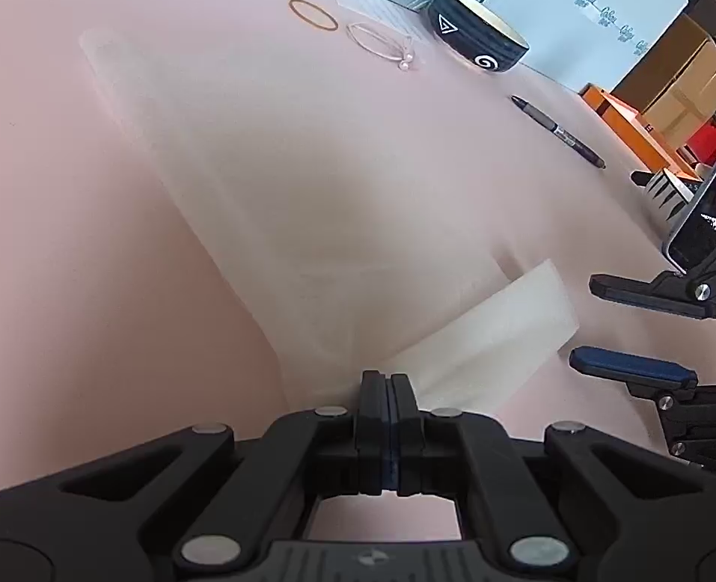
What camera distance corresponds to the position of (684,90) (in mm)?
1089

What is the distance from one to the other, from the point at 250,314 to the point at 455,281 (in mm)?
110

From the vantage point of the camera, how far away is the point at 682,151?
4.645 feet

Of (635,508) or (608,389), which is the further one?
(608,389)

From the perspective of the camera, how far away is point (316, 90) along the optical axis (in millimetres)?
298

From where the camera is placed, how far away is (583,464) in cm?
8.3

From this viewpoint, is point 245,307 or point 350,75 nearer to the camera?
point 245,307

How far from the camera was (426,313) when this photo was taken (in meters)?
0.221

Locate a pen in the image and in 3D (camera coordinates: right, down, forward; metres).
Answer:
(560, 133), at (0.214, -0.164, 0.548)

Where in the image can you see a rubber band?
[313,15]

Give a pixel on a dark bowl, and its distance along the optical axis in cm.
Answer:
(476,29), 49.3 cm

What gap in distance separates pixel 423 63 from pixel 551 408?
32.8cm

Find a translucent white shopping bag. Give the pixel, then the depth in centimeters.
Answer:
(252, 185), 21.2 centimeters

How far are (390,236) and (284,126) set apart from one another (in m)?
0.073

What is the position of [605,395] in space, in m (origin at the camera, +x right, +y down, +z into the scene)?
(0.127, 0.055, 0.266)

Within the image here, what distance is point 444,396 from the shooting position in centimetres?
18.9

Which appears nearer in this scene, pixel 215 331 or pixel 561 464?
pixel 561 464

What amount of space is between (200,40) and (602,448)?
26.8 cm

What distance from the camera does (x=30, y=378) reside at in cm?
11.7

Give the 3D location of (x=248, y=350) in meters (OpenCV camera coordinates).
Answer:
(-0.032, 0.018, 0.163)

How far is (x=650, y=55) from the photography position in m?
1.045
